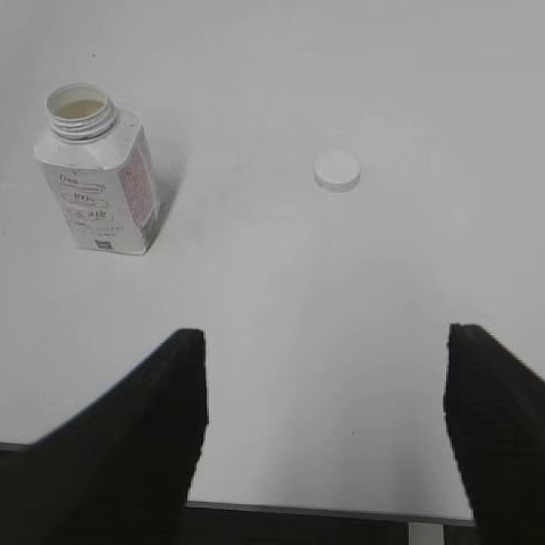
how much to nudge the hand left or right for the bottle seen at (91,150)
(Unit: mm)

140 left

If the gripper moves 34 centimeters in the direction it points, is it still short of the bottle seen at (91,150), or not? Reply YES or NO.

NO

